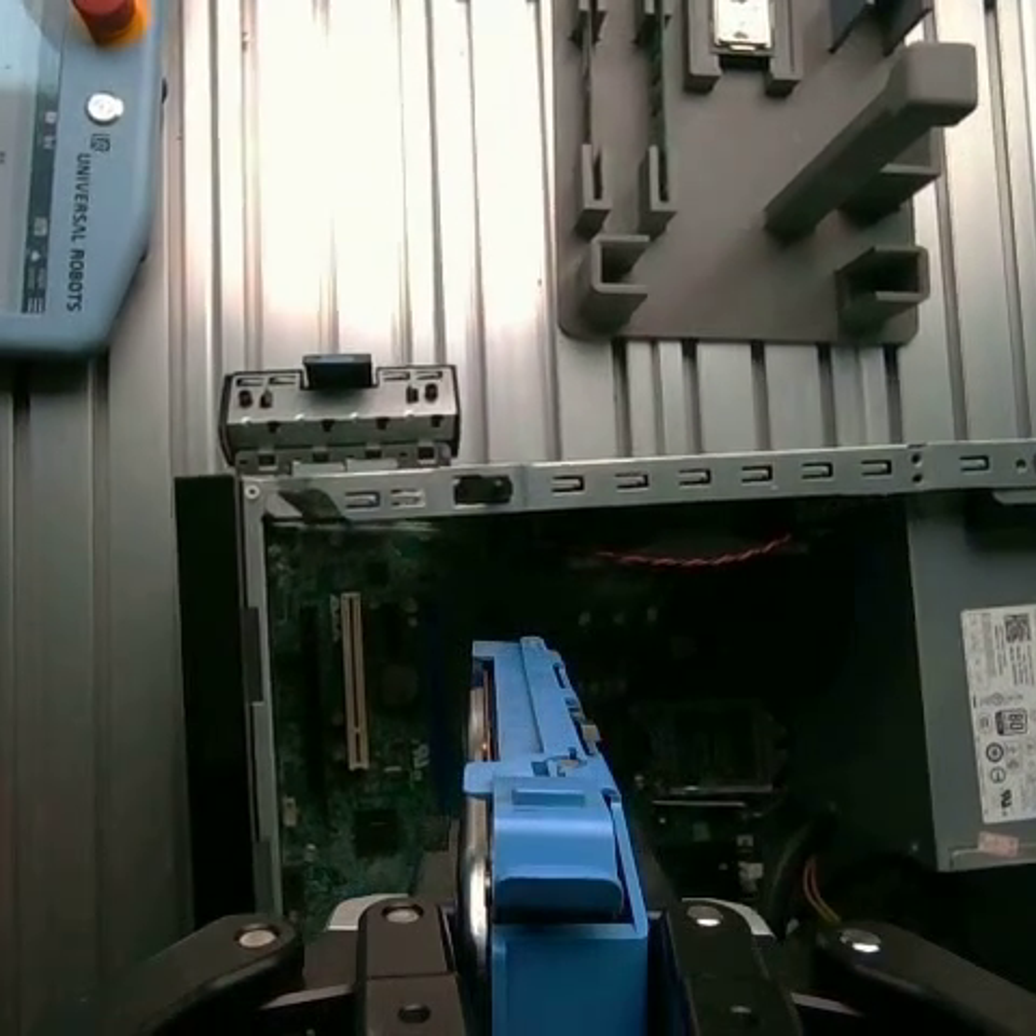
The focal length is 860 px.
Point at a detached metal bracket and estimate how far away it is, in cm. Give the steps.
Location: (342, 417)
Opposite edges: (218, 419), (461, 405)
Span in the image = √((461 − 218)² + (419 − 405)²) = 243 px
Actual span ≈ 9.1 cm
Depth = focal length × actual span / span in the image = 860 × 9.1 / 243 = 32.2 cm
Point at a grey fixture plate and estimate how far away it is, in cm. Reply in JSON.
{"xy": [734, 175], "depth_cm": 47.9}
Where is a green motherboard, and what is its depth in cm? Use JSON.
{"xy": [348, 715], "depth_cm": 41.9}
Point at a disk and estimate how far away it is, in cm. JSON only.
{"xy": [540, 801], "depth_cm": 12.1}
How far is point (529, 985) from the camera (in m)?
0.105
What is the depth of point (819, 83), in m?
0.487
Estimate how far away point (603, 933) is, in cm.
10.7
